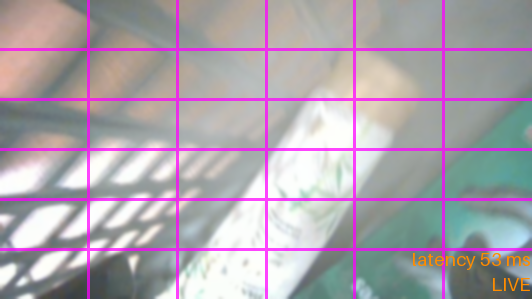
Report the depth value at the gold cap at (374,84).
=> About 158 millimetres.
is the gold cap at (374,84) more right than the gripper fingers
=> Yes.
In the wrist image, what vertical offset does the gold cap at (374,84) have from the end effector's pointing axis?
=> Up 31 millimetres.
